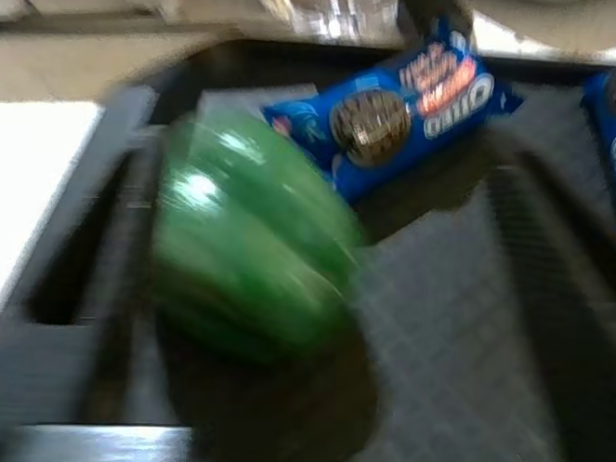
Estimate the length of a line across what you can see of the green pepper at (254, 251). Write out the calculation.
Actual size ≈ 8.3 cm
Edges: (236, 355), (276, 133)
Apparent size = √((276 − 236)² + (355 − 133)²) = 226 px
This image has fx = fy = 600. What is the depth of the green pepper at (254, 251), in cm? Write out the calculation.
Depth = focal length × actual size ÷ apparent size = 600 × 8.3 ÷ 226 = 22.0 cm
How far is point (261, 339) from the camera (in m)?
0.21
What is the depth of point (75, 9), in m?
0.42
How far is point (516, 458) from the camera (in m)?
0.21
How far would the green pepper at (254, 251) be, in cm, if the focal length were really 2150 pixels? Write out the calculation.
Depth = focal length × actual size ÷ apparent size = 2150 × 8.3 ÷ 226 = 79.0 cm
